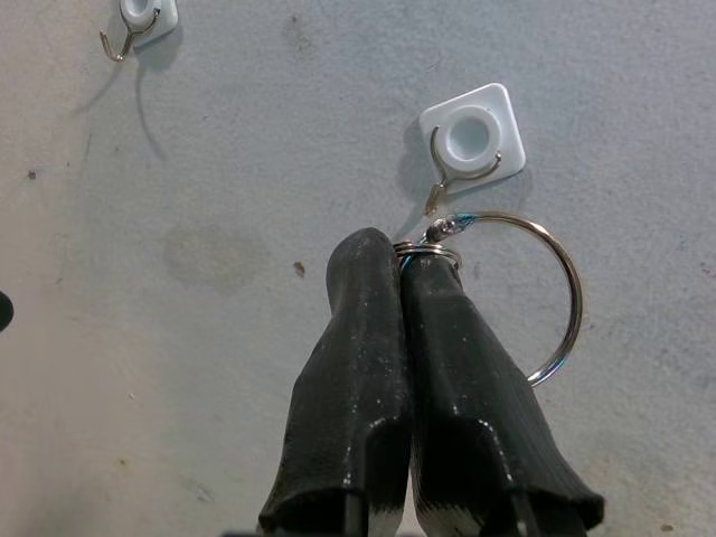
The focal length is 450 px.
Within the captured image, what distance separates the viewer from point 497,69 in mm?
190

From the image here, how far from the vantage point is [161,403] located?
313 mm

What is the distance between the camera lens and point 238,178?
0.263 m

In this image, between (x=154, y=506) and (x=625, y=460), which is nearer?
(x=625, y=460)

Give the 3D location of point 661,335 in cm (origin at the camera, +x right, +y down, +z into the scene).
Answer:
(12.1, 2.9, 17.8)

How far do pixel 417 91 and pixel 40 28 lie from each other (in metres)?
0.293

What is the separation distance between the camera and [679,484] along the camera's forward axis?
181mm

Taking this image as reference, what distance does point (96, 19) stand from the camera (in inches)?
11.66

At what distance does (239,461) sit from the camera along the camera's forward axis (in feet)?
0.941

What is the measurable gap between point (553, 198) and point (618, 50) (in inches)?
2.37

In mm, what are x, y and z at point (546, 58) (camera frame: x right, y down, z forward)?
(77, -84, 182)

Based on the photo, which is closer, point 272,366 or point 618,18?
point 618,18

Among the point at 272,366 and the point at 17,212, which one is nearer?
the point at 272,366

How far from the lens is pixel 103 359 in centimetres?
33.5

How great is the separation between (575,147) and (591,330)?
77mm

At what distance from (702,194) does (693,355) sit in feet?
0.204

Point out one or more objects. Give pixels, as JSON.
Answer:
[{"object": "key ring", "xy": [526, 298]}]

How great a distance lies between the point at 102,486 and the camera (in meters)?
0.354
